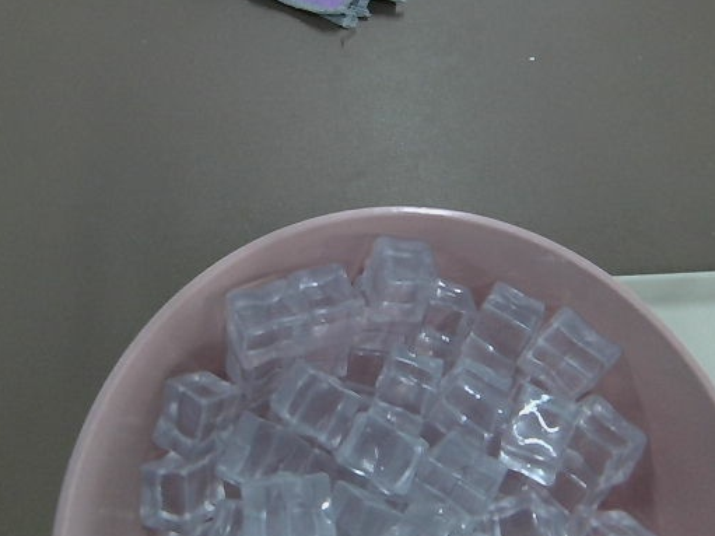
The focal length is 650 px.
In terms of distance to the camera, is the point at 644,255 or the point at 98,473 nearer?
the point at 98,473

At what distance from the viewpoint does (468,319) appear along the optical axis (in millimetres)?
239

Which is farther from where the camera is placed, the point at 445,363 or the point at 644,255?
the point at 644,255

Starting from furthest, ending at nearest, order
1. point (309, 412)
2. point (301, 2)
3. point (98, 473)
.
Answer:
point (301, 2) → point (309, 412) → point (98, 473)

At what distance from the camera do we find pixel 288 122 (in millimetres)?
354

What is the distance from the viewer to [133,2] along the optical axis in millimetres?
384

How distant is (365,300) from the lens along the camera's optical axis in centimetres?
23.4

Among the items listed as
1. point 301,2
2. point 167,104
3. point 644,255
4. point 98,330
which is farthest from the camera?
point 301,2

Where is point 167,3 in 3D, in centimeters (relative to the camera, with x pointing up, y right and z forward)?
(16.1, -11.6, 38.4)

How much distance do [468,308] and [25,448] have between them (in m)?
0.203

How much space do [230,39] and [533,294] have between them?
0.244 meters

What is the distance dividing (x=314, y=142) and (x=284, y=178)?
0.027 meters

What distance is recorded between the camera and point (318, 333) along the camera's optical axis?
234mm

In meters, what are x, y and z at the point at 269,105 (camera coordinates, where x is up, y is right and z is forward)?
(0.091, -0.049, 0.358)

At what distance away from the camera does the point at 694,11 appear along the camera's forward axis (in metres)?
0.393

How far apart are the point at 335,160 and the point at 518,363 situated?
0.523ft

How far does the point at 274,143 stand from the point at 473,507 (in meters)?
0.212

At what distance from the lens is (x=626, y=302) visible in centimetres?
21.3

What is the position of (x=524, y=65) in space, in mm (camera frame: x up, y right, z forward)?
(117, 96, 374)

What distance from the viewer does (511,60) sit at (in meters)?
0.375

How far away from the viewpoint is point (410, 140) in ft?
1.154

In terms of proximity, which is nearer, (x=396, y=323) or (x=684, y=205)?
(x=396, y=323)

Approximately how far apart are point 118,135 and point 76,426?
15.6 centimetres
